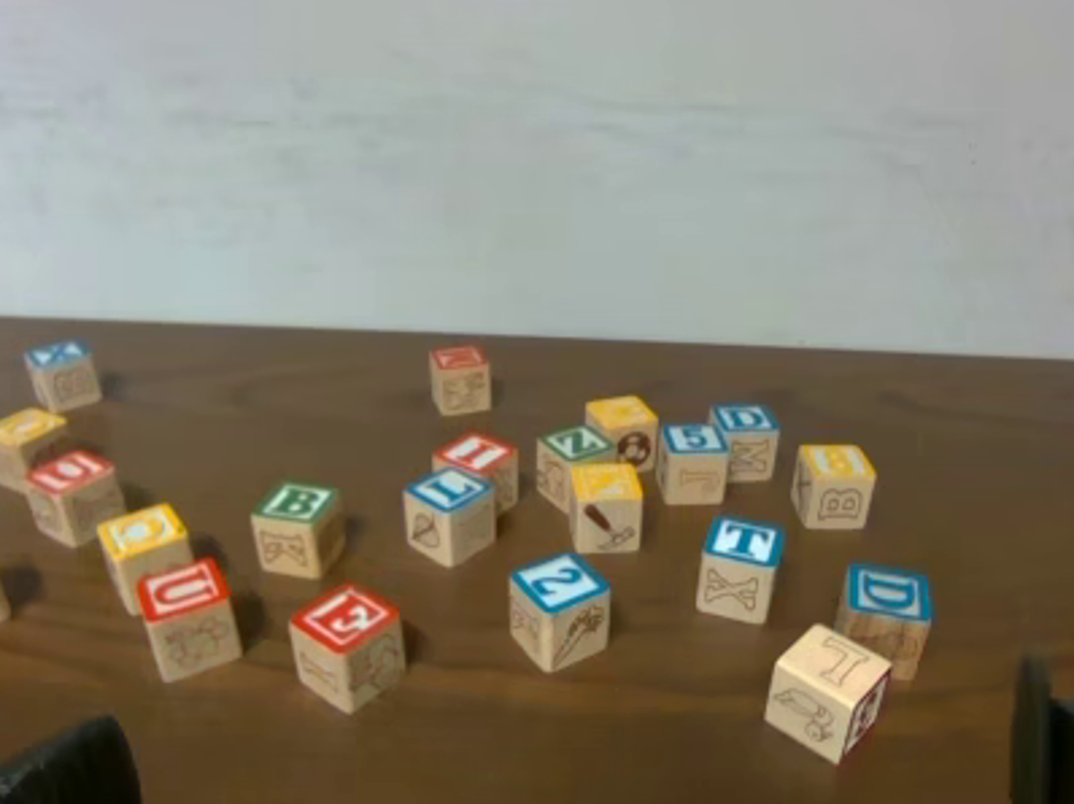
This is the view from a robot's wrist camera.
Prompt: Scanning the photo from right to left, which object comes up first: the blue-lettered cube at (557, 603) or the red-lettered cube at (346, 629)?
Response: The blue-lettered cube.

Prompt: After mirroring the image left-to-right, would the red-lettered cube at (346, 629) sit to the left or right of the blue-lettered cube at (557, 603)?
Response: Right.

